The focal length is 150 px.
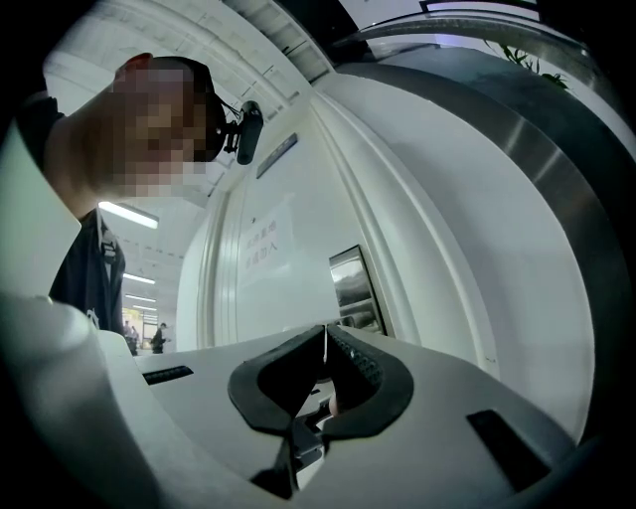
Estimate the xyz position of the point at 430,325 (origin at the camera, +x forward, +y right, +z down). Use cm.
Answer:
(14.6, 13.0, 8.7)

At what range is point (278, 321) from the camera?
34.2 cm

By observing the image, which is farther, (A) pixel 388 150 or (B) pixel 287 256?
(B) pixel 287 256

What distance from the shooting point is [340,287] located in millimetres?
267

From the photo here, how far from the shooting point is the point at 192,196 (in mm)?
1149

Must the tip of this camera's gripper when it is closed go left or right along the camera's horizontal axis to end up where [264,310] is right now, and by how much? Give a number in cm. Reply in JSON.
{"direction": "left", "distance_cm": 14.9}

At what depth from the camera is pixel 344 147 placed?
319 mm

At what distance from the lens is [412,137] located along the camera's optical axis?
229mm

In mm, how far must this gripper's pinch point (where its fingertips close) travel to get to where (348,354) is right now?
39

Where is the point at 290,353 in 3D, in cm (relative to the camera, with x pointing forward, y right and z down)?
(6.9, -1.6, 5.3)

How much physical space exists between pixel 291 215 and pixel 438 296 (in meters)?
0.387

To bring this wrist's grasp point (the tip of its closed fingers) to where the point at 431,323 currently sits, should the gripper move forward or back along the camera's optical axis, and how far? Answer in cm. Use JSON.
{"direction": "forward", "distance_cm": 3.9}

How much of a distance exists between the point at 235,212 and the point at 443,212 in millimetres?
842

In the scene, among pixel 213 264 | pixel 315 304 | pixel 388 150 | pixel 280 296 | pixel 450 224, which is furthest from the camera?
pixel 213 264

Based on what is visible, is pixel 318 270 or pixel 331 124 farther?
pixel 331 124

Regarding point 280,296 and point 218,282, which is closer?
point 280,296

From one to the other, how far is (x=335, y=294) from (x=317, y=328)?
0.604 feet

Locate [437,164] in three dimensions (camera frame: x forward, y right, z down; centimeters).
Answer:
(19.3, 19.4, -14.7)

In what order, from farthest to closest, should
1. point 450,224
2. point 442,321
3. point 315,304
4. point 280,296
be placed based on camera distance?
point 280,296, point 315,304, point 450,224, point 442,321

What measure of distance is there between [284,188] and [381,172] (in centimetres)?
35.0

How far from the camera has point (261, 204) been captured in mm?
549

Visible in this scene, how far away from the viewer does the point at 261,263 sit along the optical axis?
0.441 meters

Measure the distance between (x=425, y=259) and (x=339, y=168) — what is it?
0.892 ft

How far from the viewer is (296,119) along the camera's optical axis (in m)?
0.658

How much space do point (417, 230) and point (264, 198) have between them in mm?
544

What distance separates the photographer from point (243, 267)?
19.67 inches

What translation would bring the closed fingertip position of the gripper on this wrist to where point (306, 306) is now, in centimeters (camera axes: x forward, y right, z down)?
(20.1, -2.5, 6.2)
